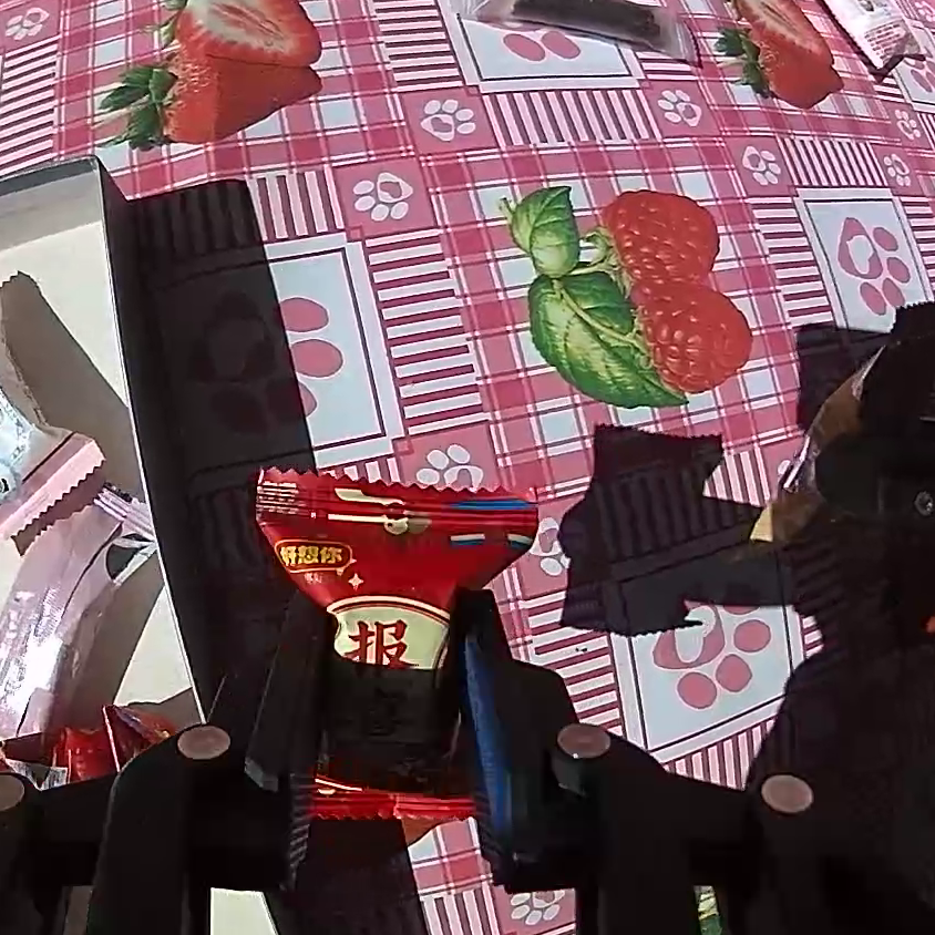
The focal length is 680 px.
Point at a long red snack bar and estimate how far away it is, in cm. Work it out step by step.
Position in the image: (383, 557)
Opposite edges: (380, 665), (399, 485)
Apparent span = sqrt((399 - 380)^2 + (665 - 485)^2) = 181 px
True span ≈ 3.1 cm
Depth = focal length * true span / apparent span = 680 * 3.1 / 181 = 11.6 cm
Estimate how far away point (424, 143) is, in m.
0.221
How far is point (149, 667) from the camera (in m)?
0.189
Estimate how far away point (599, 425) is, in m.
0.213
